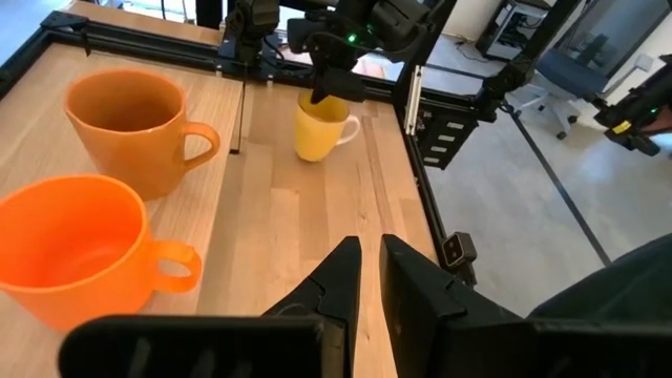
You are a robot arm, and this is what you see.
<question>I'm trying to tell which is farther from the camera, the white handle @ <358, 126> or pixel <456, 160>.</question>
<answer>Pixel <456, 160>.</answer>
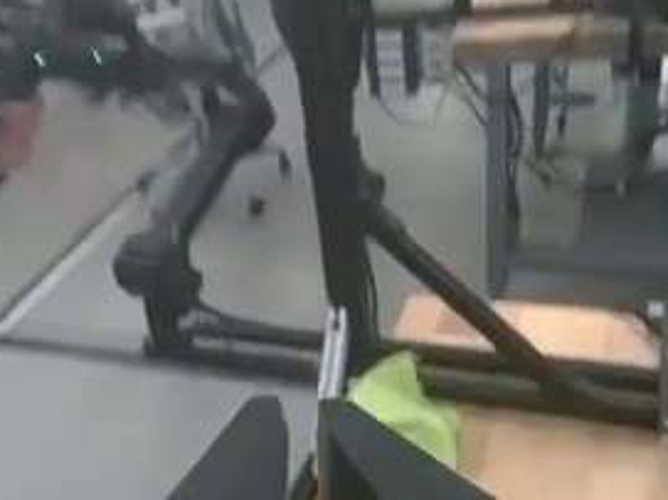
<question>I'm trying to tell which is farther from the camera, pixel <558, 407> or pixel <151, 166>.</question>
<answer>Pixel <151, 166>.</answer>
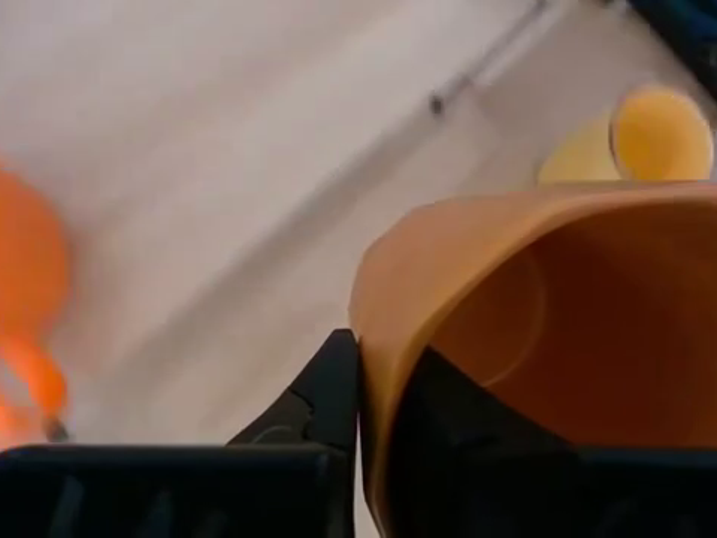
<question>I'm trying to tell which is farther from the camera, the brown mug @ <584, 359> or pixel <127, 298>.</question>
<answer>Pixel <127, 298>.</answer>
